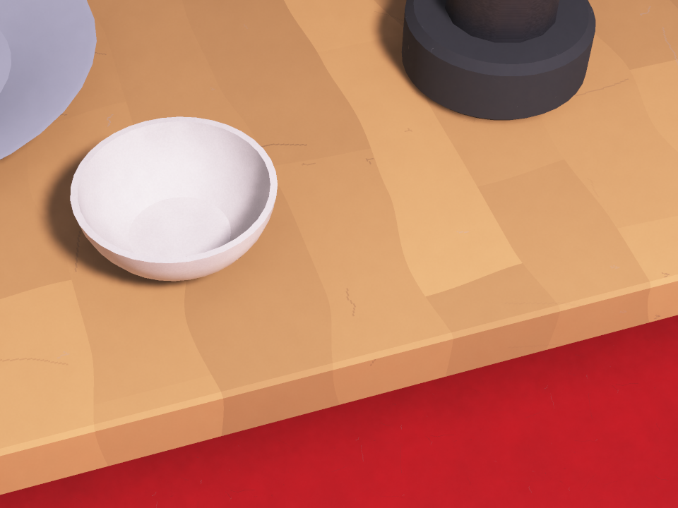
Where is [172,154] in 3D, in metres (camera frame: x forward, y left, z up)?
(0.550, 0.074, 0.045)

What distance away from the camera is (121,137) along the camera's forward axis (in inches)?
21.11

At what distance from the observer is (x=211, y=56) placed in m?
0.62

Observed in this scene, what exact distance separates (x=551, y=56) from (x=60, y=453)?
28.6 centimetres

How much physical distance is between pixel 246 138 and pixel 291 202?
1.54 inches

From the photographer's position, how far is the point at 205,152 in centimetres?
54.9

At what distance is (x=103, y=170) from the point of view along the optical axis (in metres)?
0.53

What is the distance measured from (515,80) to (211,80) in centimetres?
15.1

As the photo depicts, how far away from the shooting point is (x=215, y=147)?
0.55m

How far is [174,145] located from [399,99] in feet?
0.40

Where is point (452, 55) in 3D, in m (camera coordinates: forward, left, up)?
(0.576, -0.053, 0.093)

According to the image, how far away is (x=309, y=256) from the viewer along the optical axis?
53.6cm

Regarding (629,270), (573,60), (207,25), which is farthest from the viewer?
(207,25)

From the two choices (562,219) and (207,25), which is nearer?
(562,219)

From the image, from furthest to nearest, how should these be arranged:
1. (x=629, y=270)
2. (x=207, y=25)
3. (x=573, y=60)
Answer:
1. (x=207, y=25)
2. (x=573, y=60)
3. (x=629, y=270)

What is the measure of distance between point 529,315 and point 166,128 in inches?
7.03

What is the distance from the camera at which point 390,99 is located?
1.986 feet

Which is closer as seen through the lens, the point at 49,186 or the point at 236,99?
the point at 49,186

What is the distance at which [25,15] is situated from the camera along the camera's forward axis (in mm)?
629

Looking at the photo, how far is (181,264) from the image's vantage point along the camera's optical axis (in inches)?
19.24

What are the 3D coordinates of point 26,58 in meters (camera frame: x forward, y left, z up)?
(0.610, 0.155, 0.097)
